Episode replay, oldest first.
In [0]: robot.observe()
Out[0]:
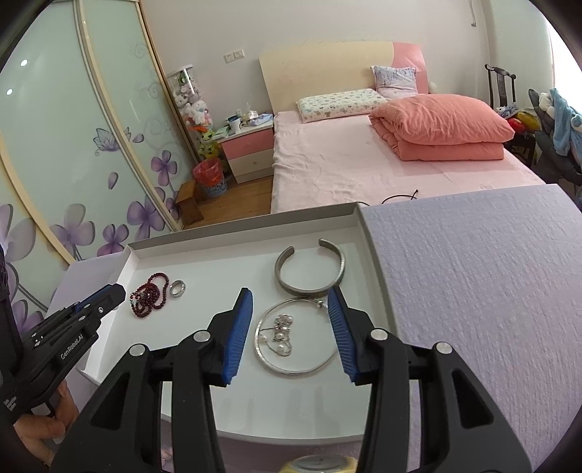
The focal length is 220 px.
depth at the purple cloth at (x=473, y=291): 6.0 inches
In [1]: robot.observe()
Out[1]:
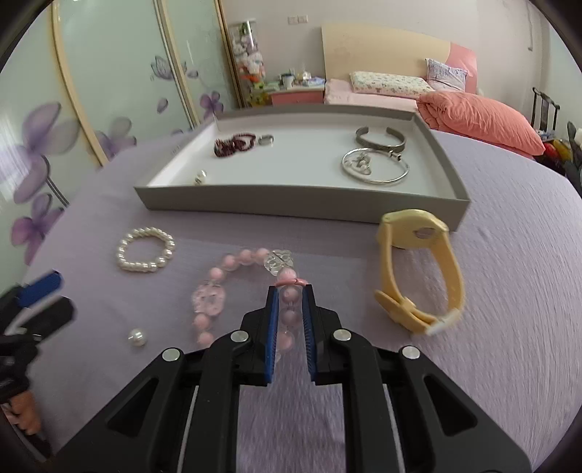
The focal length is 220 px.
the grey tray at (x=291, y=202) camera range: 6.8 inches
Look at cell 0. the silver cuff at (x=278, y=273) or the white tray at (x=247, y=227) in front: the silver cuff
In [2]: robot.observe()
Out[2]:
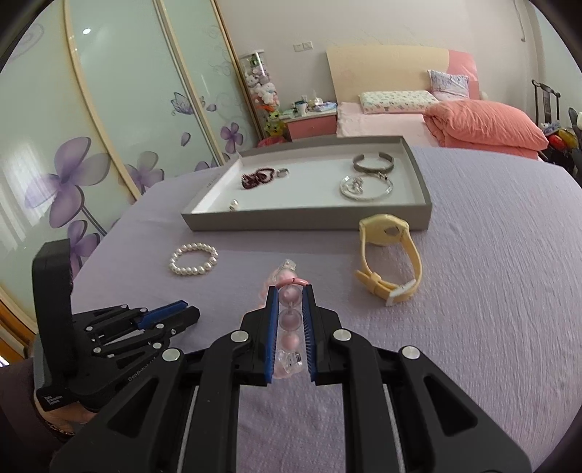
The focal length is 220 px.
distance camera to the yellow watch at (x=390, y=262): 7.8 inches
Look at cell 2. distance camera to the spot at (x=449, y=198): 9.3 inches
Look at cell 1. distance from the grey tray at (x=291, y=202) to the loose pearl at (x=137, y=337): 6.2 inches
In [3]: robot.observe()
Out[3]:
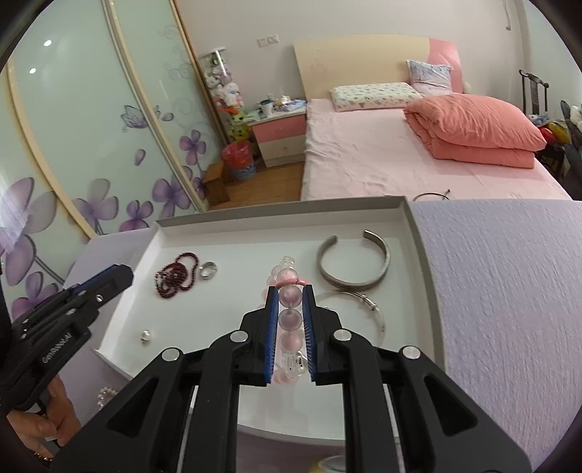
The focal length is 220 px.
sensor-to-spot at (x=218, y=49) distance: 51.3 inches
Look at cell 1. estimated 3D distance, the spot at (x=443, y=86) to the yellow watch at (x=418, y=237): 80.9 inches
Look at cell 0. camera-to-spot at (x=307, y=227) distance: 9.5 inches
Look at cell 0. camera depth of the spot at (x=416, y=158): 33.2 inches
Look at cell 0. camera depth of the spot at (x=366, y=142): 41.7 inches
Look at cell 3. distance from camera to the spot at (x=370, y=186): 29.5 inches
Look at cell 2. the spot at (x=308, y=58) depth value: 63.2 inches
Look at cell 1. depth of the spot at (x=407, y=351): 2.5 inches
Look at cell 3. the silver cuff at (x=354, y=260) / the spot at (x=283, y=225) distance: 3.5 inches
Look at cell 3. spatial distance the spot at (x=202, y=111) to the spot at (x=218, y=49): 23.5 inches
